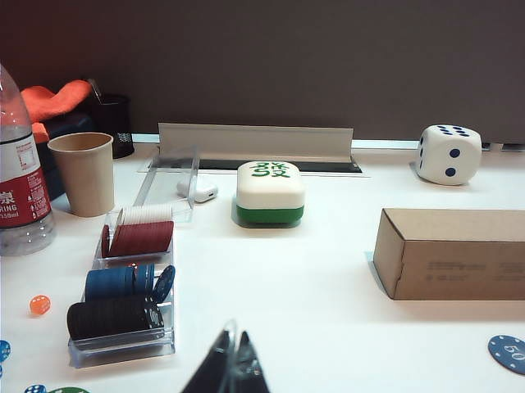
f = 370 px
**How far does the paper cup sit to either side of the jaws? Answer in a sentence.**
To be in line with the paper cup, the fingertips should slide 21.1 centimeters to the left.

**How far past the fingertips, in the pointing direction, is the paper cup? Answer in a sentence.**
Depth-wise, along the approach, the paper cup lies in front of the fingers by 33.8 centimeters.

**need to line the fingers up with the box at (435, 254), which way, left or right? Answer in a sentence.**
Horizontally, the box at (435, 254) is offset from the gripper to the right.

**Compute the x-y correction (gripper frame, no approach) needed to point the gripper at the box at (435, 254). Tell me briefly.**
You'd move 15.7 centimeters to the right and 13.0 centimeters down.

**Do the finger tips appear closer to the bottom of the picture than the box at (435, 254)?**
Yes.

